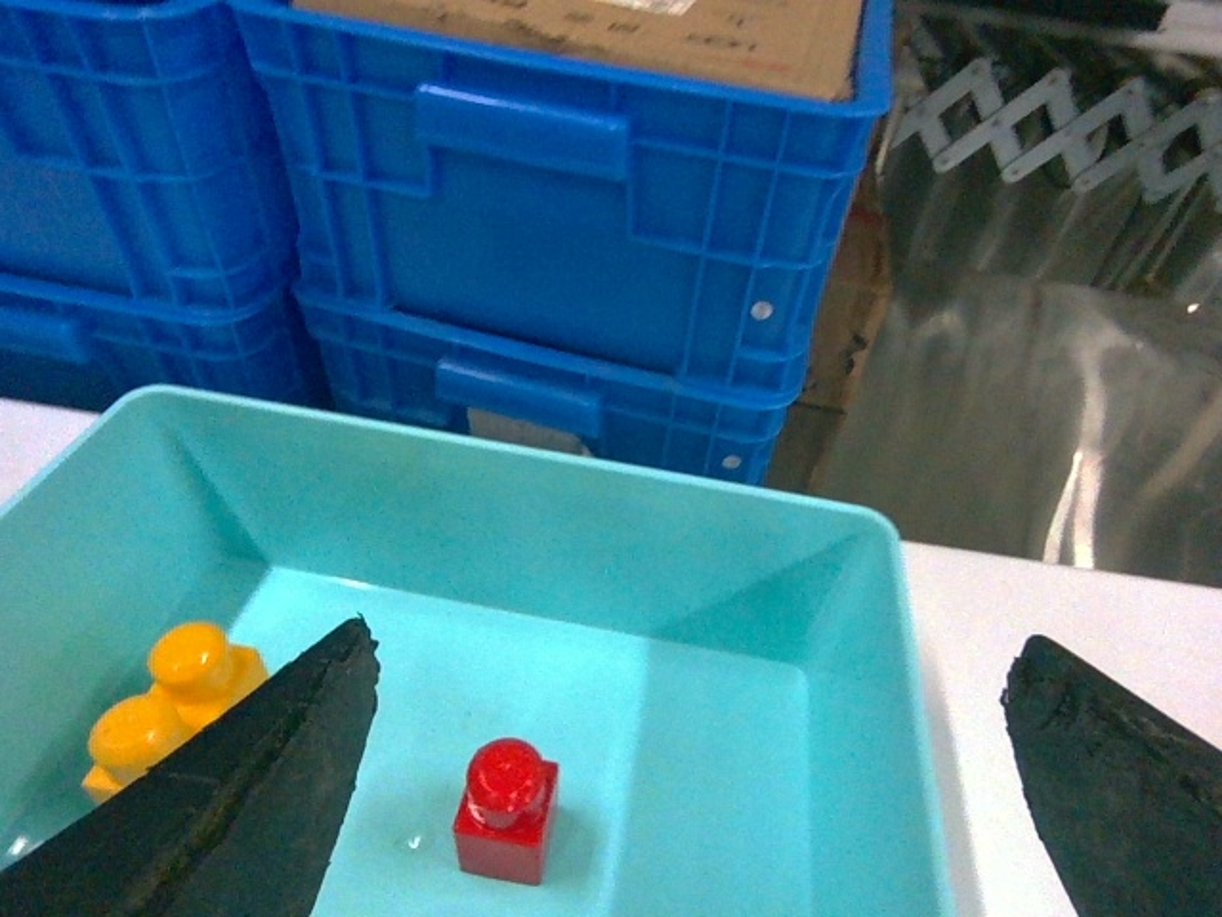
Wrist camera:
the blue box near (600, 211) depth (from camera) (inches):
15
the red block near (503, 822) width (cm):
3
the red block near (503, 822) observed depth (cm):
25
